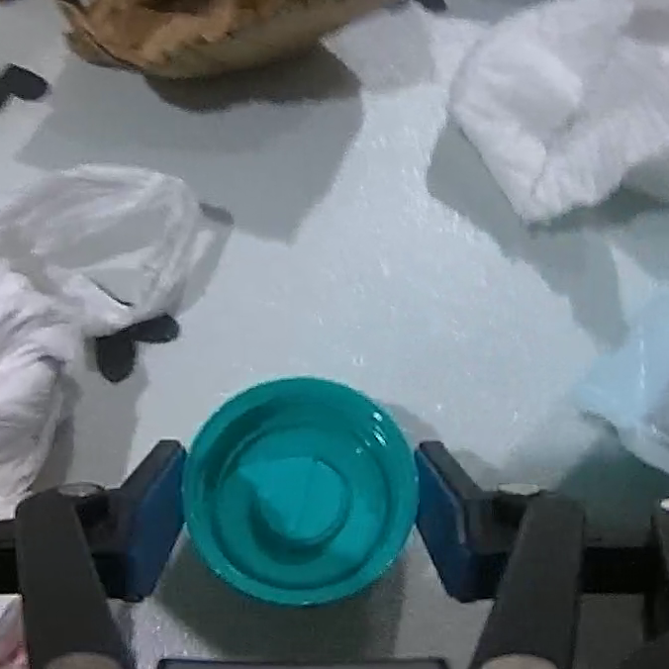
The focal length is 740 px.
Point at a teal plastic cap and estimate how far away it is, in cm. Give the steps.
Pixel: (299, 487)
Endpoints: (300, 378), (300, 605)
Span in the image = 605 - 378 = 227 px
Actual span ~ 4.4 cm
Depth = focal length * actual span / span in the image = 740 * 4.4 / 227 = 14.3 cm
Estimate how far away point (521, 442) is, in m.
0.187
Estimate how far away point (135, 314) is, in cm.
19.9
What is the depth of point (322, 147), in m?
0.237
